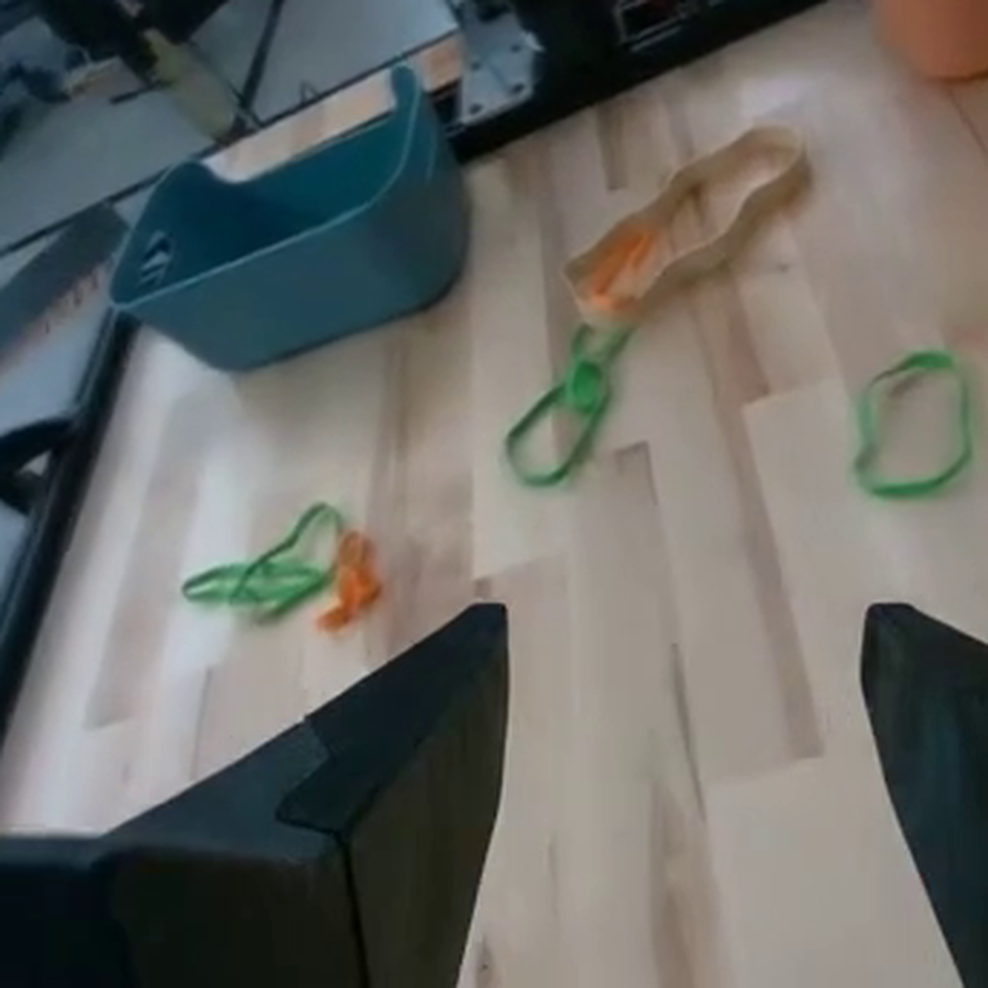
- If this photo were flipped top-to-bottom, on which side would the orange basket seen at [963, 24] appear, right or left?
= right
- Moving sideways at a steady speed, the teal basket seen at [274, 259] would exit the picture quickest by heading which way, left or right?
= left
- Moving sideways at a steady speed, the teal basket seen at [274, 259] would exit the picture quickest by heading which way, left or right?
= left
